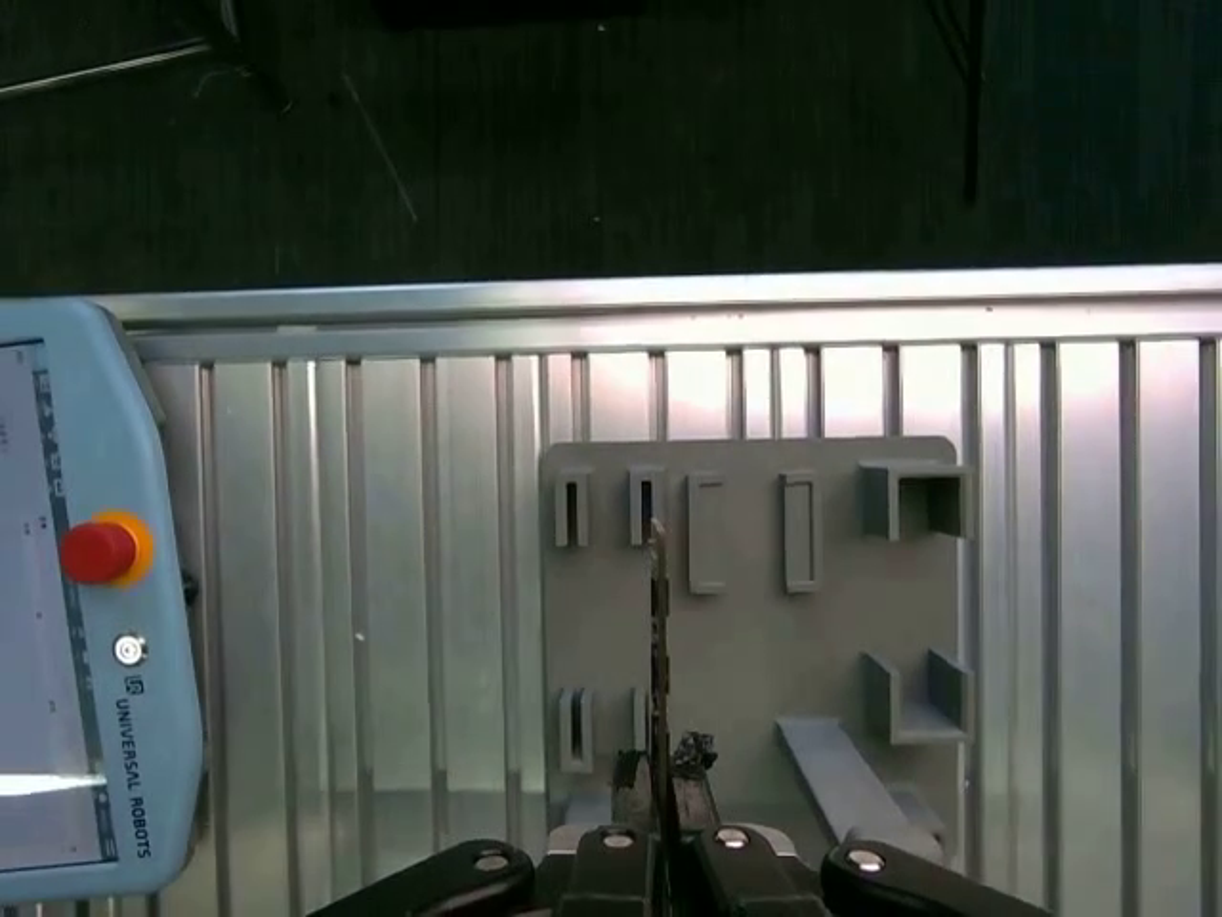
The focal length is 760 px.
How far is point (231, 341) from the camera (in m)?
0.396
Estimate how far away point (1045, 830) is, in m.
0.385
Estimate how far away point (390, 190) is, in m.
1.219
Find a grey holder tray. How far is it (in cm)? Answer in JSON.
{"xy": [812, 545], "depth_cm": 37.0}
